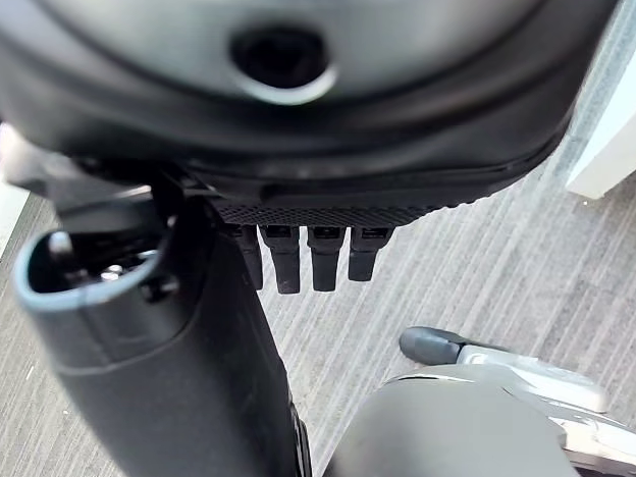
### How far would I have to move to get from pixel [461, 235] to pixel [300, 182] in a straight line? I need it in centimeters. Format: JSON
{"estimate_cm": 64.5}

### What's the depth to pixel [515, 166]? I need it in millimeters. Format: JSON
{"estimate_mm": 67}

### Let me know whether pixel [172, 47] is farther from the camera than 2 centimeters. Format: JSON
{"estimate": true}

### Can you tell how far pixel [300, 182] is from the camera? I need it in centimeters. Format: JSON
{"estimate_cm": 6.4}

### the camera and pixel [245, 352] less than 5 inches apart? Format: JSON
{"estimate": true}

